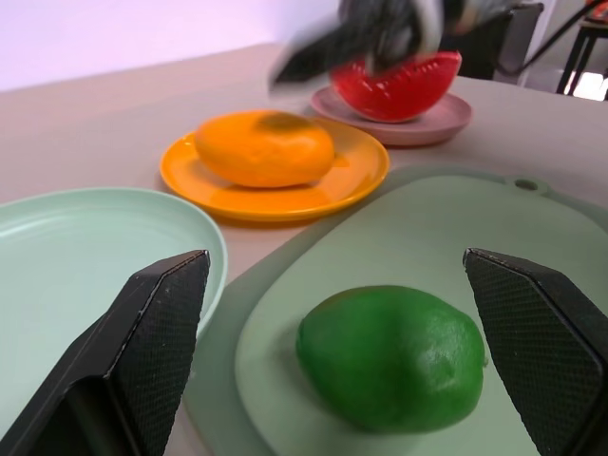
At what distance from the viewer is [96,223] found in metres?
0.264

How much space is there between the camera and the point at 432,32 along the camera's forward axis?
24.7 centimetres

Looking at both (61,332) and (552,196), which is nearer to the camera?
(61,332)

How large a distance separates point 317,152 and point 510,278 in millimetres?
229

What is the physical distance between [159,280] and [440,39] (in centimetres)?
26.3

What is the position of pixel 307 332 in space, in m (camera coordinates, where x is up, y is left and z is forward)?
(-0.039, -0.001, 0.142)

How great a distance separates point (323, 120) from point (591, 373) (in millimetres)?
375

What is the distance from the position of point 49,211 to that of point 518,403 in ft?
0.979

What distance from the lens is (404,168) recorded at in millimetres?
348

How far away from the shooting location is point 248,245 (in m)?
0.251

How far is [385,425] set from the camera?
0.435 ft

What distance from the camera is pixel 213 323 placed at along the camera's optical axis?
0.196 meters

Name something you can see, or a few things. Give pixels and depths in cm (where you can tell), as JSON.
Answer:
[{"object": "pink plate", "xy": [427, 123]}, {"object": "yellow mango", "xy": [264, 148], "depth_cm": 28.2}, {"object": "red watermelon wedge", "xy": [400, 85], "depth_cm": 41.7}]

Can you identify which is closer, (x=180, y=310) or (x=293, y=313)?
(x=180, y=310)

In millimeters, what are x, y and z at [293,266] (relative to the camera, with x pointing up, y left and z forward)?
(-22, 7, 229)

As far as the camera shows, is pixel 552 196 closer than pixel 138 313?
No

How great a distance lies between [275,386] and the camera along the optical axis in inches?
6.41

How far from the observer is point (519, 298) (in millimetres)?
77
